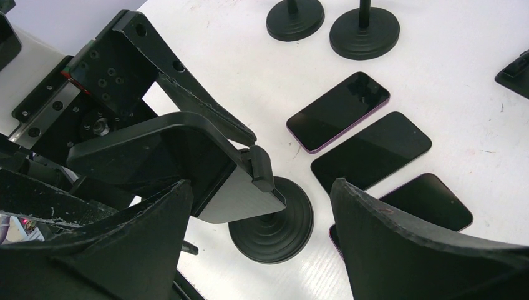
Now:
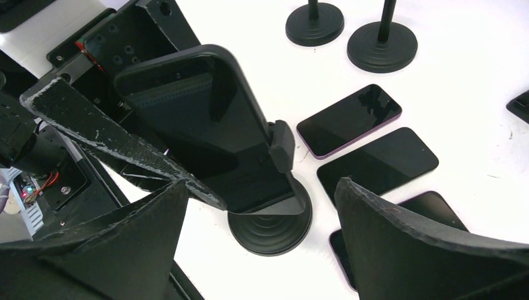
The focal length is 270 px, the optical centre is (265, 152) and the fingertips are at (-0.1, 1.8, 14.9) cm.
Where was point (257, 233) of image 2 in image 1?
[259, 242]
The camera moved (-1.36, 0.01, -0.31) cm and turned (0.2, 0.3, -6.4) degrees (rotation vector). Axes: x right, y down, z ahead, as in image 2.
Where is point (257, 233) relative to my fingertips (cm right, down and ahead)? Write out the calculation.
Match in image 1: (259, 242)
Lens distortion: small
With the camera's turn undone = (259, 242) rotated by (-0.2, -0.3, 6.4) degrees = (248, 242)
Disparity in x = 248 - 257 = -9 px, too small to triangulate
Depth by eye ~ 34.5 cm
Right of the camera = (x - centre x) * depth / focal length = (257 - 265) * 34.5 / 270 = -1.0 cm
Down from the camera = (y - centre y) * depth / focal length = (233 - 152) * 34.5 / 270 = 10.3 cm
From the fingertips = (right, down, depth) - fingertips = (-1.0, 10.3, 34.5) - (-0.1, 1.8, 14.9) = (-0.9, 8.5, 19.6) cm
Would closing now pinch that exact spot? no
